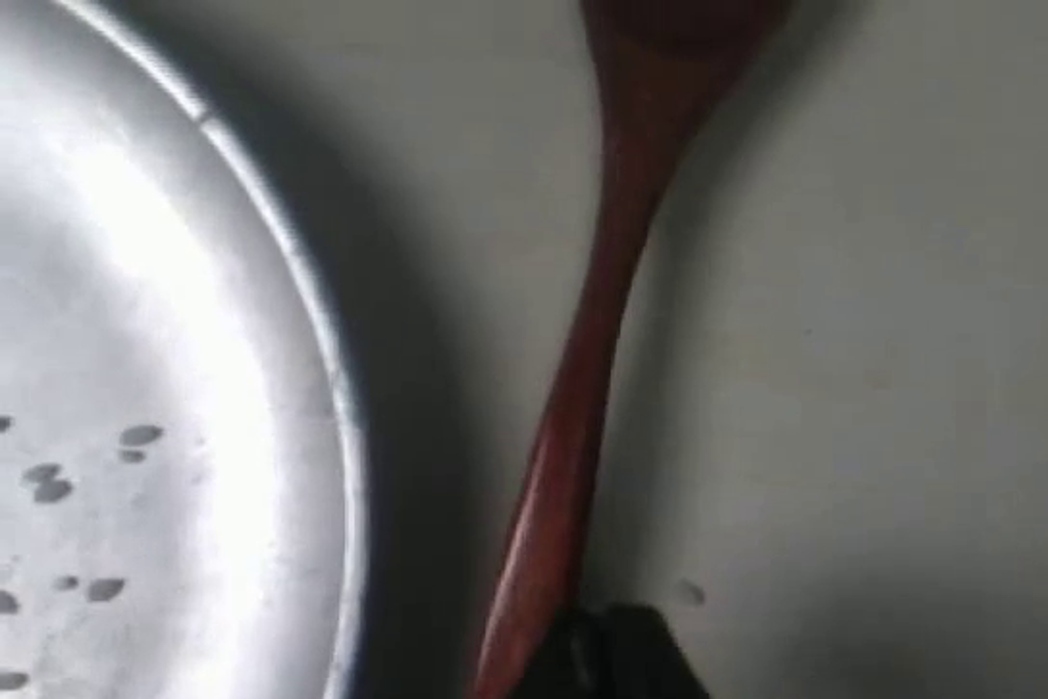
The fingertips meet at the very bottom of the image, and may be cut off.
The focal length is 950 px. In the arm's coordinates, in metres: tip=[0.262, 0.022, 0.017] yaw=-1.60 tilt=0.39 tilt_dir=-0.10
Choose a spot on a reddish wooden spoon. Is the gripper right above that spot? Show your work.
Reddish wooden spoon: at (669, 56)
Going straight down, the gripper lands at: (599, 623)
Offset right in the image ≈ 0.009 m
Offset up in the image ≈ 0.093 m
Image right, in the arm's axes = (cos(yaw), sin(yaw)) = (cos(-1.60), sin(-1.60)) = (-0.029, -1.000)
Image up, in the arm's axes = (-sin(yaw), cos(yaw)) = (1.000, -0.029)
Move = offset right × image right + offset up × image up = 0.009 × (-0.029, -1.000) + 0.093 × (1.000, -0.029) = (0.093, -0.012) m
Goal = tip + move = (0.262, 0.022) + (0.093, -0.012) = (0.355, 0.010) m
Distance to move = √(0.093² + (-0.012)²) = 0.094 m
Lined up (within 0.02 m)? 0.094 ≥ 0.02, so no
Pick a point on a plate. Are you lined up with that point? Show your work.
Plate: at (182, 472)
Going straight down, the gripper lands at: (599, 623)
Offset right in the image ≈ -0.067 m
Offset up in the image ≈ 0.023 m
Image right, in the arm's axes = (cos(yaw), sin(yaw)) = (cos(-1.60), sin(-1.60)) = (-0.029, -1.000)
Image up, in the arm's axes = (-sin(yaw), cos(yaw)) = (1.000, -0.029)
Move = offset right × image right + offset up × image up = -0.067 × (-0.029, -1.000) + 0.023 × (1.000, -0.029) = (0.025, 0.066) m
Goal = tip + move = (0.262, 0.022) + (0.025, 0.066) = (0.287, 0.088) m
Distance to move = √(0.025² + 0.066²) = 0.071 m
Lined up (within 0.02 m)? 0.071 ≥ 0.02, so no
